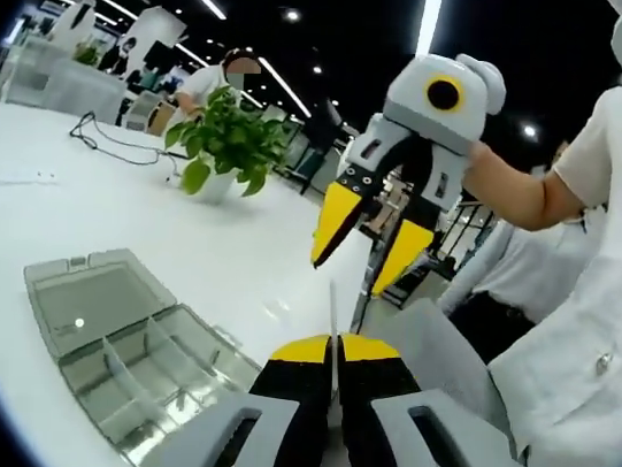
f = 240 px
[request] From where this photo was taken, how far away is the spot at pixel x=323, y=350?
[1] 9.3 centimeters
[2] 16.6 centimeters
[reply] [1]
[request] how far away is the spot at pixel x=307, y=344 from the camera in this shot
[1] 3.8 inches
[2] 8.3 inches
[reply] [1]
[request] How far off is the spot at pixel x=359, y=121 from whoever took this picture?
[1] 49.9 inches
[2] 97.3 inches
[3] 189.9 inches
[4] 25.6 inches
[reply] [3]
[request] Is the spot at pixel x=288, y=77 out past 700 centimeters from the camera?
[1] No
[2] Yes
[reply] [1]
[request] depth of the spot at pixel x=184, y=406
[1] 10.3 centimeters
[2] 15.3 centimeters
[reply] [2]
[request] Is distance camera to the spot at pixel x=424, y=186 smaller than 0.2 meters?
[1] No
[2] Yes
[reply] [2]
